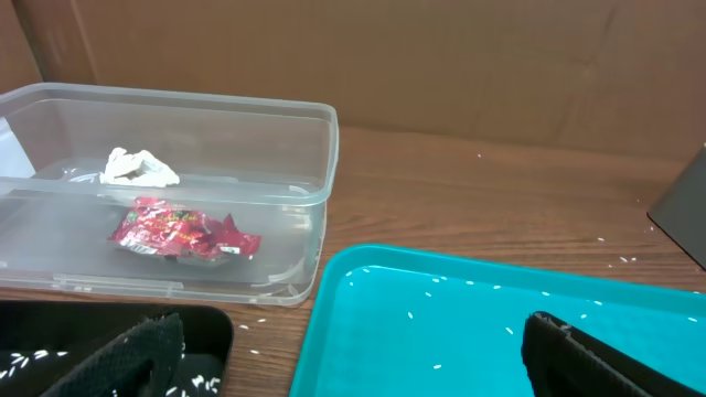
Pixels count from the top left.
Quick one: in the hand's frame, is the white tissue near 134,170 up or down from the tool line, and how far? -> 6.1 cm down
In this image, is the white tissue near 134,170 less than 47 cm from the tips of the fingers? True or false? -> true
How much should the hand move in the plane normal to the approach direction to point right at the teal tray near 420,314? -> 5.5 cm right and 14.2 cm down
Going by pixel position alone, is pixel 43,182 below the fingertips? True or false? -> false
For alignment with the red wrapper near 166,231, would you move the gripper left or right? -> left
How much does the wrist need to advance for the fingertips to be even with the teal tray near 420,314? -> 15.2 cm
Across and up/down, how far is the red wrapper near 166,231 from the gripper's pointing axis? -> 13.6 cm left and 6.1 cm down
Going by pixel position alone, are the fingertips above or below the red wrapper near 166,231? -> below
